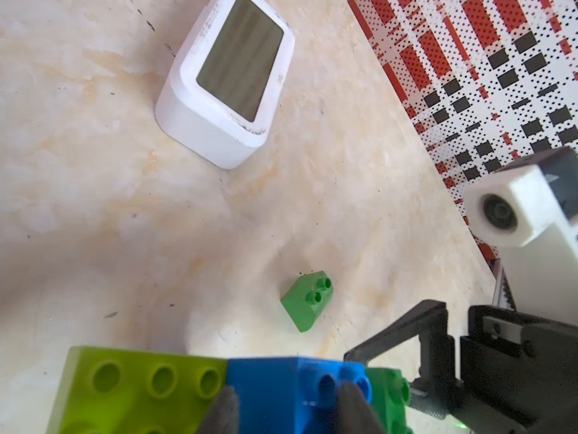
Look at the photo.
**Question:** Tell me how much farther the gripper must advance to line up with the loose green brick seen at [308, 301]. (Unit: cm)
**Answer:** 12.8 cm

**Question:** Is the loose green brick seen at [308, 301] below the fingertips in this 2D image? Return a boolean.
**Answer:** False

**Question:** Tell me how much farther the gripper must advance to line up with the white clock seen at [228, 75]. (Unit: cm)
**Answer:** 18.5 cm

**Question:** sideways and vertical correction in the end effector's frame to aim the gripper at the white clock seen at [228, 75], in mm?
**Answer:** Left 40 mm and up 70 mm

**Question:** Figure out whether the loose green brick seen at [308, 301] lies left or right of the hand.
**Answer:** Right

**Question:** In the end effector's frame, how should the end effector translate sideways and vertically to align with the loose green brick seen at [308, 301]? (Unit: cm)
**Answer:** Right 1.8 cm and down 7.3 cm

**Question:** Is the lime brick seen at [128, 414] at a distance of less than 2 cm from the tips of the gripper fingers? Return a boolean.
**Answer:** False

